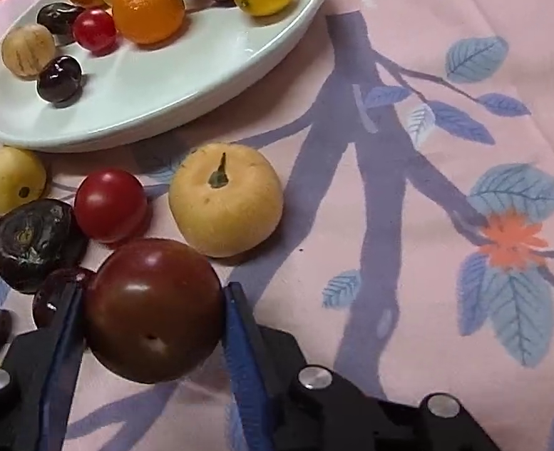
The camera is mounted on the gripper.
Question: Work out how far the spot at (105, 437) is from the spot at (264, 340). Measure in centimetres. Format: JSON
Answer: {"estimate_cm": 8.7}

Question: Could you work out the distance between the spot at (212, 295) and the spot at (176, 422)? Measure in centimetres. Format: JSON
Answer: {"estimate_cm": 5.8}

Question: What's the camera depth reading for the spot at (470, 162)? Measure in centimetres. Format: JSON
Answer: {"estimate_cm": 17.2}

